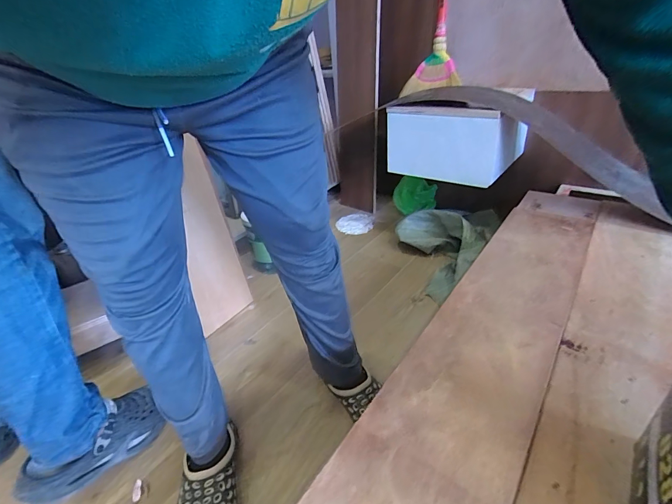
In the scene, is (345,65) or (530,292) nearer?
(530,292)

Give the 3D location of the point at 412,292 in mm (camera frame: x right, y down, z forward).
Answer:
(251, 133, 1133)

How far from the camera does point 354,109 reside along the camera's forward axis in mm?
1468

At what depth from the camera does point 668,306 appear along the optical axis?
71.9 cm

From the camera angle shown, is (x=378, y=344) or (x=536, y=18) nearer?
(x=378, y=344)

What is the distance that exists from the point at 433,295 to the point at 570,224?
438 millimetres

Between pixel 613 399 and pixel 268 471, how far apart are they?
2.022ft

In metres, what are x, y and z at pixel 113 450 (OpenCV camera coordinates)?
(-0.438, 0.391, 0.686)

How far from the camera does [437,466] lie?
0.446 m

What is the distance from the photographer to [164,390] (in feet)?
1.993

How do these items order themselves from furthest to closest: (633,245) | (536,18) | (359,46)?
(359,46)
(536,18)
(633,245)

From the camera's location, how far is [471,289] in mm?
737

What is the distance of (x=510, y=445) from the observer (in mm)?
453

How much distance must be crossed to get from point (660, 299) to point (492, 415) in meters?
0.558

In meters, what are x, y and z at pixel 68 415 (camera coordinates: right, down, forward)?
(-0.464, 0.284, 0.603)

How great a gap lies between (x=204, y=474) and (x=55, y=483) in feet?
0.880

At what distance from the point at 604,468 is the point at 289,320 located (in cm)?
74.1

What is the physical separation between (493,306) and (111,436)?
781mm

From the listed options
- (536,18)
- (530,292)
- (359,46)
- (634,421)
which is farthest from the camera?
(359,46)

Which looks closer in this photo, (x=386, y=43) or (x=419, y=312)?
(x=419, y=312)

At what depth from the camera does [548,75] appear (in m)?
1.143

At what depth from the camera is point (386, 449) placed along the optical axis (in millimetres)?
461

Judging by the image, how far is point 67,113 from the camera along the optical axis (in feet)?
1.274
